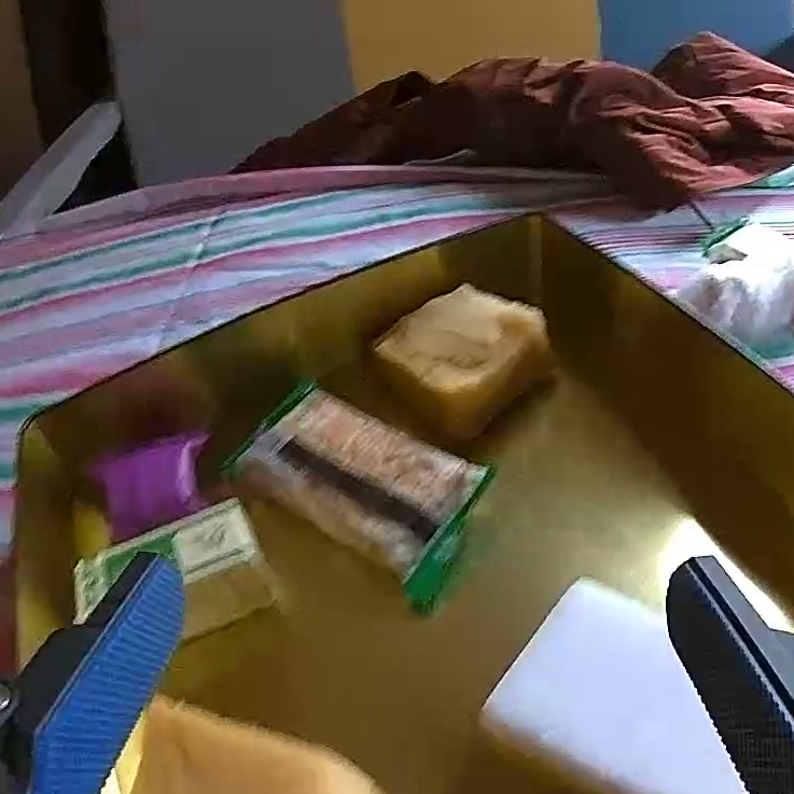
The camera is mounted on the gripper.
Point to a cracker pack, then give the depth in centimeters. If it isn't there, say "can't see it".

x=363, y=477, 25 centimeters

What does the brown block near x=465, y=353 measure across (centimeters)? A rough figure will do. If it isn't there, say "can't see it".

approx. 7 centimeters

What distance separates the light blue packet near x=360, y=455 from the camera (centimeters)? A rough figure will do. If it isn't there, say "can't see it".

can't see it

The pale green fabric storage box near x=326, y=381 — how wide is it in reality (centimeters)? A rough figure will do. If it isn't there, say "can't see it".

can't see it

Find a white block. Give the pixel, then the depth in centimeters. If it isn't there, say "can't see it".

x=622, y=709, 17 centimeters

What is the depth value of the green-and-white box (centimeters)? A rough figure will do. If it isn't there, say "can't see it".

approx. 22 centimeters

